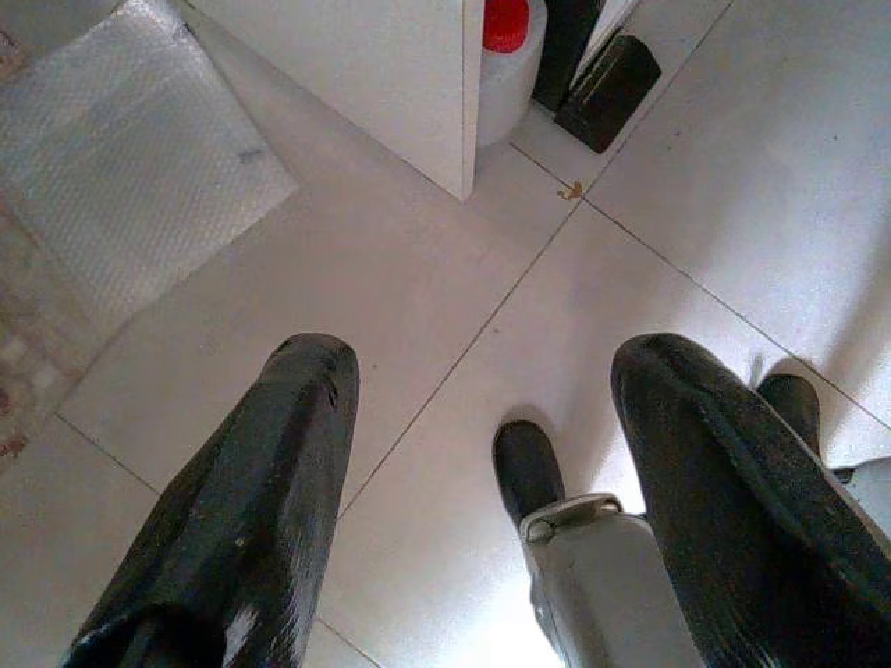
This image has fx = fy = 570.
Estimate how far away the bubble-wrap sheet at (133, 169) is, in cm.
65.0
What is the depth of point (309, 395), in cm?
7.5
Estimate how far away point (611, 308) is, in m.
0.647
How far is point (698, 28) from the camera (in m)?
0.653
